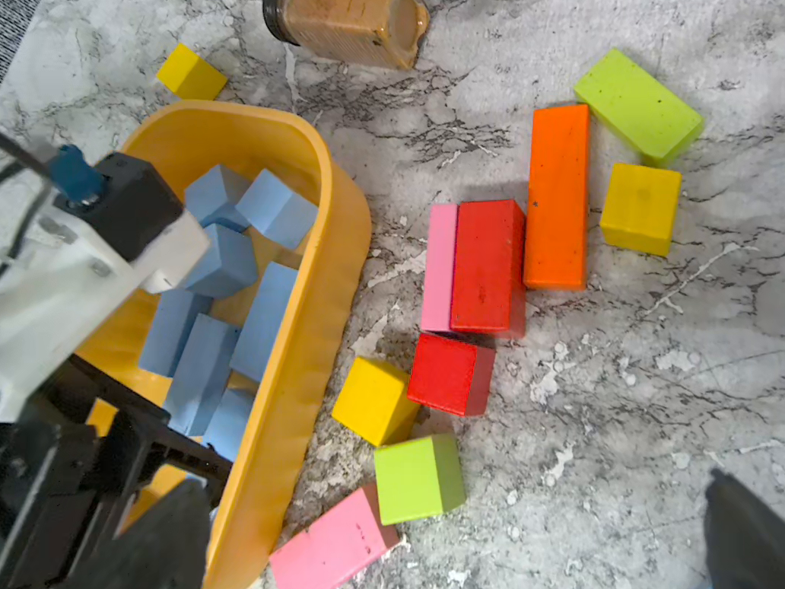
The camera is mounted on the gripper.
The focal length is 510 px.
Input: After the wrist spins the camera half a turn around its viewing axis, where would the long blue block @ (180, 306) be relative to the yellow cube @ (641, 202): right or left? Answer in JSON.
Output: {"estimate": "right"}
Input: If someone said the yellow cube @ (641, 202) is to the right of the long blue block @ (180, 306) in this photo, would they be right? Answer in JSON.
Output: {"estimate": "yes"}
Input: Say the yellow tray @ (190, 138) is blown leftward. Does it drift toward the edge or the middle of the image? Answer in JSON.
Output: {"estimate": "the edge"}
